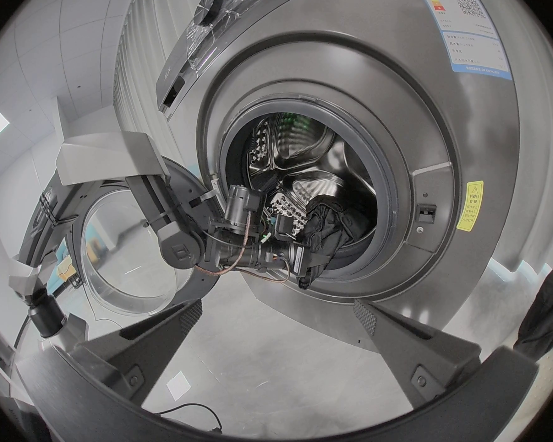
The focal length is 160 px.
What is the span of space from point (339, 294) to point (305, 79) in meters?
0.357

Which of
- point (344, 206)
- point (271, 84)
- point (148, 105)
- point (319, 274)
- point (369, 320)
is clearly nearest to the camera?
point (369, 320)

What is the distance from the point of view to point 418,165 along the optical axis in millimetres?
123

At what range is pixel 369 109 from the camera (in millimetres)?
126

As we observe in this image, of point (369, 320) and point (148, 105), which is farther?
point (148, 105)

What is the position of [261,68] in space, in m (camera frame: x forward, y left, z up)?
(0.155, 0.018, 0.189)

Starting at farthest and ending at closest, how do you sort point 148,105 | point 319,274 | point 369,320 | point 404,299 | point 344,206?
point 148,105
point 344,206
point 319,274
point 404,299
point 369,320

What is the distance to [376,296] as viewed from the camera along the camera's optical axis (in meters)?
0.241

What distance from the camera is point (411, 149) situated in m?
0.121

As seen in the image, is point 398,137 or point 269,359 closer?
point 398,137

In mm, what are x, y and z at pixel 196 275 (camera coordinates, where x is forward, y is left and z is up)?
(392, 212, -146)

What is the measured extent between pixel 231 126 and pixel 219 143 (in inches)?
2.33

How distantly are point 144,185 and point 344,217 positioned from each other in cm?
40.7

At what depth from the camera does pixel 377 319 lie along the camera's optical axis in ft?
0.225

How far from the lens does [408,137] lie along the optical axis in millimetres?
116

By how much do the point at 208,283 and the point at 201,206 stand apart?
0.723 feet

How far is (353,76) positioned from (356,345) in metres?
0.591

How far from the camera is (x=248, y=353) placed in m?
0.465

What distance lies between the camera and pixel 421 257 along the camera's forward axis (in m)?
0.162

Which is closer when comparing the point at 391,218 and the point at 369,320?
the point at 369,320

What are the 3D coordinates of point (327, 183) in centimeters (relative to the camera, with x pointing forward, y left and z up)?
(51.0, -16.5, 12.3)

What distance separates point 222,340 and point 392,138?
754 mm

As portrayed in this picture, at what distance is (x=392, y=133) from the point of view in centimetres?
12.5
